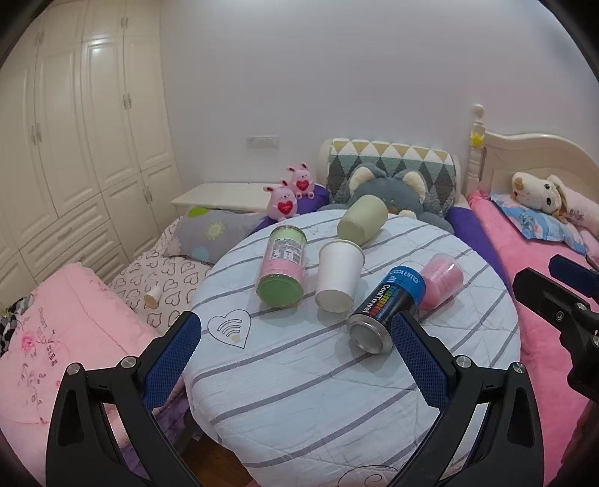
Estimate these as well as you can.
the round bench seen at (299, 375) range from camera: 9.2 in.
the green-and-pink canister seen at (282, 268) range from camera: 11.9 in.
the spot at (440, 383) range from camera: 2.3 in.
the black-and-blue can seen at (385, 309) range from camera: 9.2 in.
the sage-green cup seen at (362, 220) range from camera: 16.4 in.
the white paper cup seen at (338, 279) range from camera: 11.6 in.
